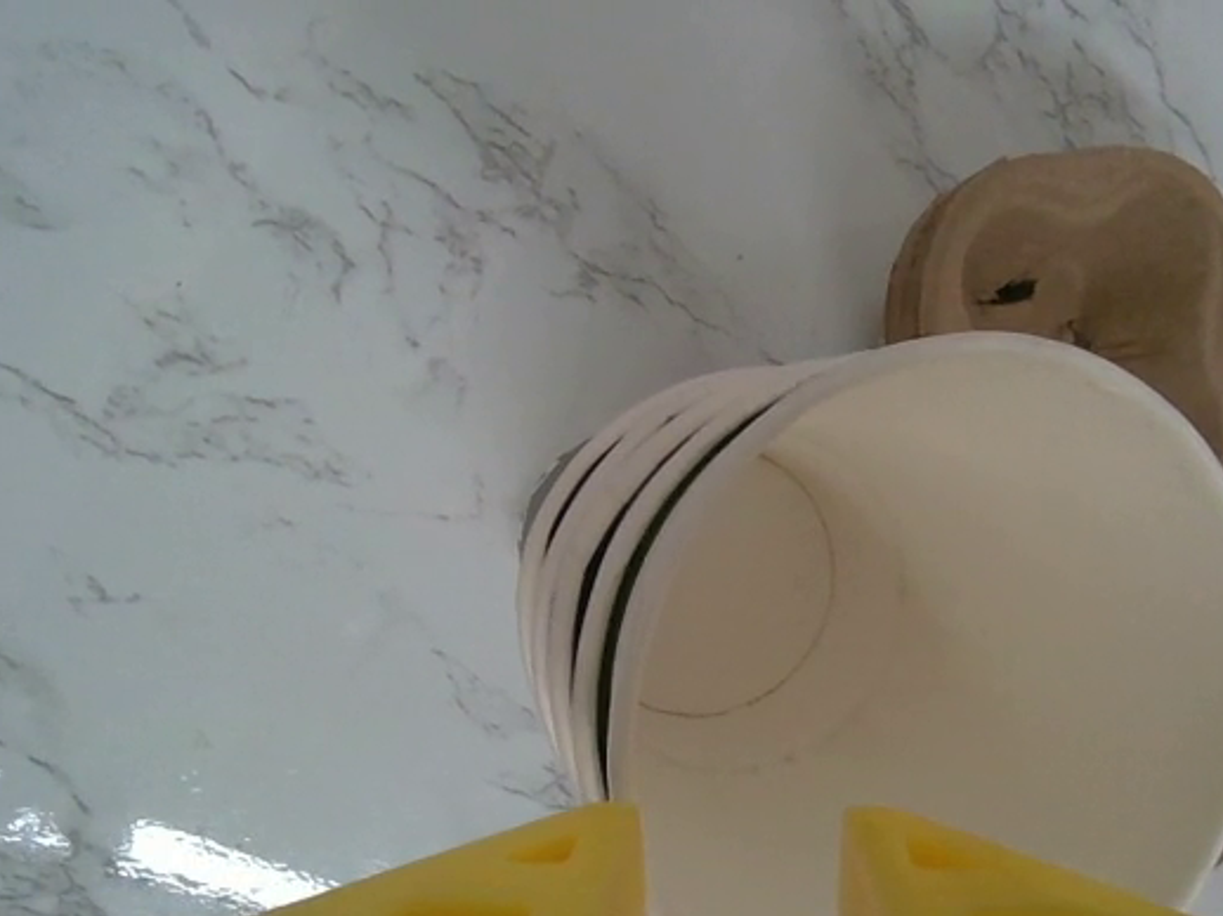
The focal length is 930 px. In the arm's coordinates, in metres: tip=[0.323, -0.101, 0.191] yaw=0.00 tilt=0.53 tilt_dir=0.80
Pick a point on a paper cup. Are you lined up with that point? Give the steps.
Paper cup: pixel (957, 591)
Spot straight below the gripper: (509, 579)
Offset right in the picture ≈ 0.072 m
Offset up in the picture ≈ 0.011 m
Picture right, in the arm's axes = (cos(yaw), sin(yaw)) = (cos(0.00), sin(0.00)) = (1.000, 0.000)
Picture up, in the arm's axes = (-sin(yaw), cos(yaw)) = (0.000, 1.000)
Move = offset right * picture right + offset up * picture up = 0.072 * (1.000, 0.000) + 0.011 * (0.000, 1.000) = (0.072, 0.011) m
Goal = tip + move = (0.323, -0.101) + (0.072, 0.011) = (0.395, -0.090) m
Length of the move = sqrt(0.072^2 + 0.011^2) = 0.073 m
Lined up (within 0.02 m)? 0.073 >= 0.02, so no
